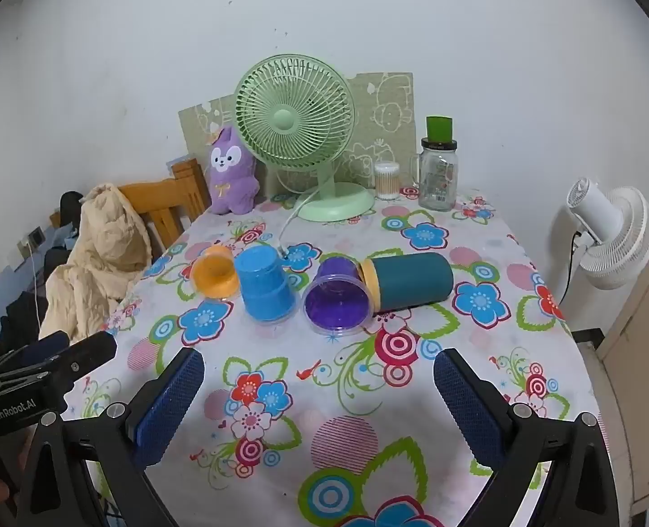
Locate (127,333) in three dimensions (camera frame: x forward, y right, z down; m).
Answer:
(0.350, -0.312, 0.109)

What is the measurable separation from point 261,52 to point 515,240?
2.208 feet

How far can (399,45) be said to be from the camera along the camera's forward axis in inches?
17.97

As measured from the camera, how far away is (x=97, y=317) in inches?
17.73

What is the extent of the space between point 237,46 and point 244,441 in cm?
75.8

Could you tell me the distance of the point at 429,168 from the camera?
1.618ft

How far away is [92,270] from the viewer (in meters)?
0.608

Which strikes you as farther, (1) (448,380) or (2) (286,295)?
(2) (286,295)

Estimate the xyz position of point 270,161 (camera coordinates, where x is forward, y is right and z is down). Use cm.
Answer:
(49.0, -9.9, -19.2)

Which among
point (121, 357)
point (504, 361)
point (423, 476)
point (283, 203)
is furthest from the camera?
point (283, 203)

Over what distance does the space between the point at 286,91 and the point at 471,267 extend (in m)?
0.397

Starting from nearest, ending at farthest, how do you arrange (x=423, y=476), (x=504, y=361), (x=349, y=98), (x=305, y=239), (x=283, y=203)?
1. (x=423, y=476)
2. (x=504, y=361)
3. (x=349, y=98)
4. (x=305, y=239)
5. (x=283, y=203)

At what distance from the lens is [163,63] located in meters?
0.514

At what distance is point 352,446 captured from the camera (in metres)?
0.204

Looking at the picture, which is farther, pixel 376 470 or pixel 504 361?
pixel 504 361

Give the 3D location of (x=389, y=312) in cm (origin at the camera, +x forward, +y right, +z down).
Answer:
(33.0, 8.0, 5.9)

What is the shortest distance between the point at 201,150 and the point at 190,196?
132 millimetres

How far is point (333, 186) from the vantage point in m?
0.579

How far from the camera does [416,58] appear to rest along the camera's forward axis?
469mm

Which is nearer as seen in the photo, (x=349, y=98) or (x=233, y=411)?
(x=233, y=411)

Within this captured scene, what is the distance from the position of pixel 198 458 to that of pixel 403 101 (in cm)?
71.5

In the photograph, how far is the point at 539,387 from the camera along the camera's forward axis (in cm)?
20.4

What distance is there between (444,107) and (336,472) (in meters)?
0.687
